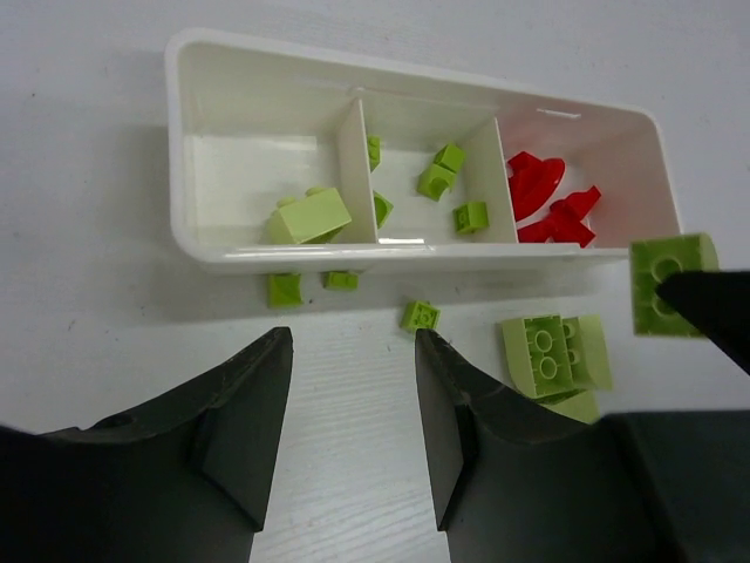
Input: I need the green lego located at (x=470, y=217) at the white tray located at (x=272, y=117). Do I move it left or right in the picture?
Output: left
Input: Is the green lego located at (x=470, y=217) more than 0.03 m wide? (Y/N)
Output: N
Input: Which way must the green lego located at (x=470, y=217) move to reach the lime green brick located at (x=285, y=293), left or right?
Output: left
Input: Toward the white tray located at (x=272, y=117), does the lime green brick located at (x=285, y=293) need to move up or down in the image?
Output: up
Input: Is the white tray located at (x=272, y=117) down or up from the green lego located at (x=470, y=217), going by the image?
Output: up
